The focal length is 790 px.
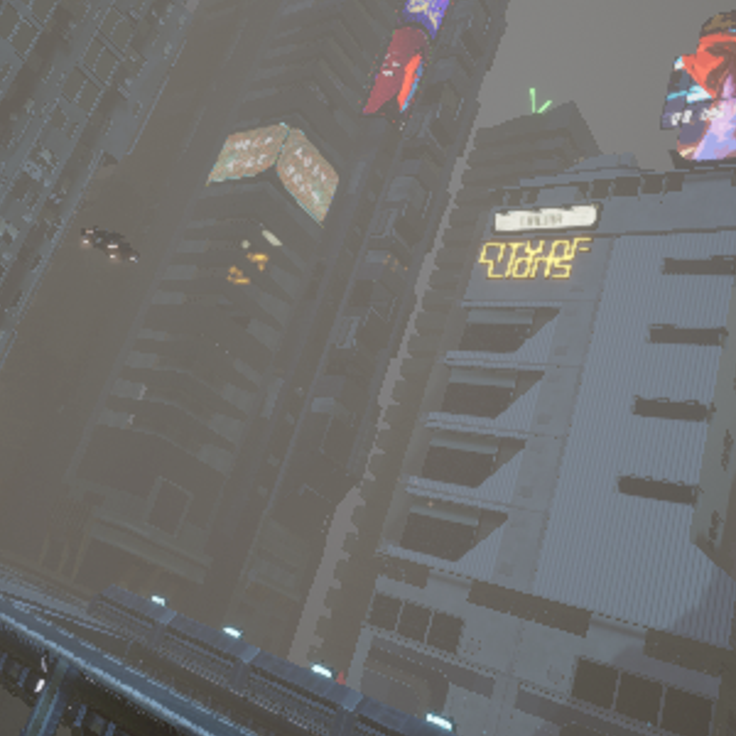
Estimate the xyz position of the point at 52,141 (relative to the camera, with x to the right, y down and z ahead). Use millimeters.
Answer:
(-21638, -15579, 49956)

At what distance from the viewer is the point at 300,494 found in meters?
68.0

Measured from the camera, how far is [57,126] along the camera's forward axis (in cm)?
5033

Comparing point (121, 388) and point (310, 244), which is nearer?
point (121, 388)

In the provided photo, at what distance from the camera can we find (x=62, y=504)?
60.9 m

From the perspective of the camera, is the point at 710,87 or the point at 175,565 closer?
the point at 175,565

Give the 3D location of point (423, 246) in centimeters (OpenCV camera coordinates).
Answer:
(481, -1211, 7881)

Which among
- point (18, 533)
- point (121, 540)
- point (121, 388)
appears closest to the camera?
point (121, 540)

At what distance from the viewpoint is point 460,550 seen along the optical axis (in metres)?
64.3

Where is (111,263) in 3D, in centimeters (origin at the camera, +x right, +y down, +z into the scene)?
(-2422, -981, 7014)

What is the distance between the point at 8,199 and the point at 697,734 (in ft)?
174

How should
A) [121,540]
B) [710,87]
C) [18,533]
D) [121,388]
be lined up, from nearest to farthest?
[121,540], [18,533], [121,388], [710,87]

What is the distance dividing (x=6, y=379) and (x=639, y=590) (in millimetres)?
52536

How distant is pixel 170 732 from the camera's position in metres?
20.0

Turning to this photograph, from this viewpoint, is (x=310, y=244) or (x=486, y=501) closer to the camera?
(x=486, y=501)

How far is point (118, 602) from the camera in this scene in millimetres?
43048

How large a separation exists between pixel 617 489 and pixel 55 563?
42.5 metres

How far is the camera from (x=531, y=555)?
60.9m

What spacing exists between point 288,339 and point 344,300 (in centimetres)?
677

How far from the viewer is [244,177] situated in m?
71.2

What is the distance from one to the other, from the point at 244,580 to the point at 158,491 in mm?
10910

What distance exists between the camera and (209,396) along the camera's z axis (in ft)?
214

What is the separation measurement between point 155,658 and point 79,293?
37707 millimetres
